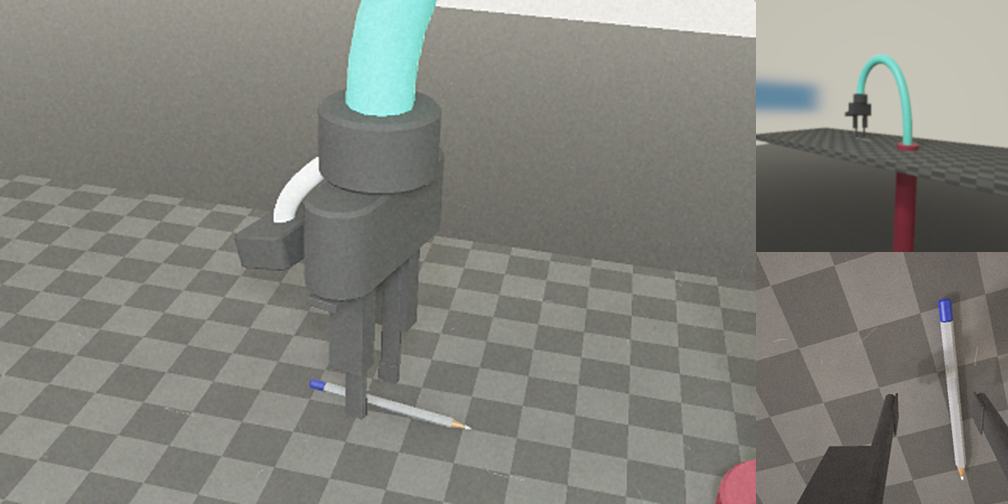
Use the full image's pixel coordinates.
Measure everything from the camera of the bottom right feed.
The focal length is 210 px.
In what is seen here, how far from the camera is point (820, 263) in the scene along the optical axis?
0.354ft

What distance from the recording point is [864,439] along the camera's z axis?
0.495 ft

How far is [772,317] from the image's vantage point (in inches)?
4.92

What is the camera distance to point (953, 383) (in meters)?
0.117

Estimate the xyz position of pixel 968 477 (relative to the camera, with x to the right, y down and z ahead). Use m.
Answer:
(0.063, 0.069, 0.152)

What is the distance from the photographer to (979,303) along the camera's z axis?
0.102 meters

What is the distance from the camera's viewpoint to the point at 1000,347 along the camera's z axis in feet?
0.362

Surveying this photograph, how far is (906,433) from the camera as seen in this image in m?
0.144

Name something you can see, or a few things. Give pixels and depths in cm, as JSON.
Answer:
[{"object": "pencil", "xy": [952, 382], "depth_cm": 11.7}]

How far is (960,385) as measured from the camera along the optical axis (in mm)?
124
